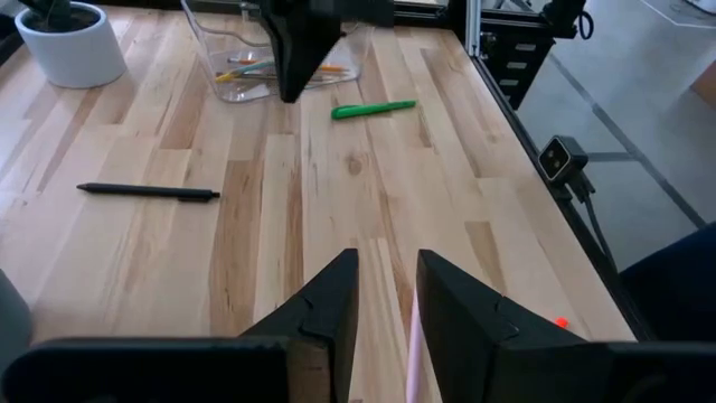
Q: From the wrist camera, does the black pen near (187, 195) show up left or right of the gripper?
A: left
Q: How much farther forward along the gripper's axis is the black pen near (187, 195) than the fingertips?
A: 27.4 cm
